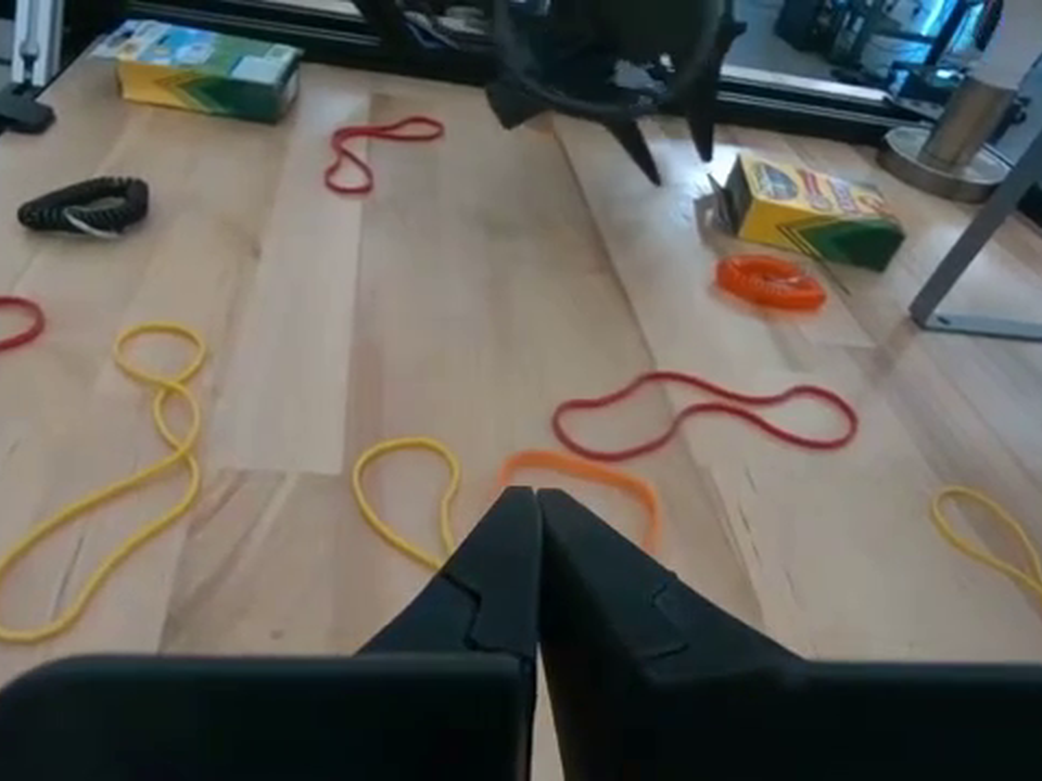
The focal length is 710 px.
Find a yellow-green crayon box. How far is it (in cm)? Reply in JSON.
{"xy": [819, 215], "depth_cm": 42.3}
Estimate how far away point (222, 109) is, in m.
0.437
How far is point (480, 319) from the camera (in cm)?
32.8
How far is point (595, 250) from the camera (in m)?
0.396
